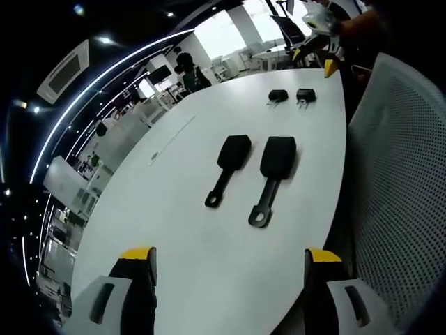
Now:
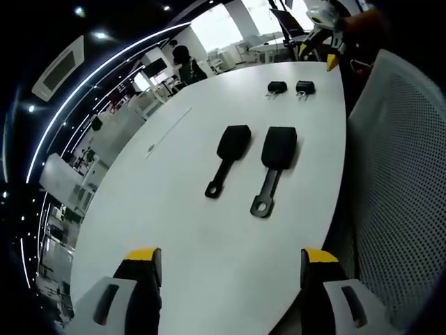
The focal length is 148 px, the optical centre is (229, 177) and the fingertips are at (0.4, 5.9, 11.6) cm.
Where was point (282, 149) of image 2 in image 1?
[281, 159]
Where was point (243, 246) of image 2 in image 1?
[241, 255]
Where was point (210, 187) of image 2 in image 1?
[210, 196]
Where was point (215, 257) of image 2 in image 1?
[214, 264]
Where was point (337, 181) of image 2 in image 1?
[336, 189]
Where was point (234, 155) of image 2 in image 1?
[234, 165]
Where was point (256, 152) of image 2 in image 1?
[256, 162]
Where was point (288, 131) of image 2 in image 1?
[287, 141]
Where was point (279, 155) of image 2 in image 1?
[278, 165]
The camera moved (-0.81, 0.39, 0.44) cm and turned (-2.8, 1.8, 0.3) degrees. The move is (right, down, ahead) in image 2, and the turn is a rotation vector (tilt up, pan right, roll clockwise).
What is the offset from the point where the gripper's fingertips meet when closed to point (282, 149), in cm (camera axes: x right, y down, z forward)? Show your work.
In image 1: (281, 159)
Lens distortion: small
With the camera's turn undone = (281, 159) rotated by (2.8, -1.8, -0.3) degrees = (276, 152)
Disparity in x = 276 - 282 = -6 px, too small to triangulate
Depth ~ 21.3 cm
Right of the camera ~ 8.1 cm
Down from the camera ~ -4.2 cm
Offset = (right, down, depth) - fingertips = (8.1, -4.2, 21.3) - (0.4, 5.9, 11.6) = (7.7, -10.1, 9.7) cm
Would the fingertips close on that exact spot? no
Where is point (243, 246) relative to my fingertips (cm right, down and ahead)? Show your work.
In image 1: (241, 255)
Lens distortion: small
With the camera's turn undone = (241, 255) rotated by (2.8, -1.8, -0.3) degrees = (236, 246)
Disparity in x = 236 - 243 = -7 px, too small to triangulate
Depth ~ 18.4 cm
Right of the camera ~ 1.9 cm
Down from the camera ~ 9.3 cm
Offset = (right, down, depth) - fingertips = (1.9, 9.3, 18.4) - (0.4, 5.9, 11.6) = (1.5, 3.4, 6.8) cm
Would the fingertips close on that exact spot? no
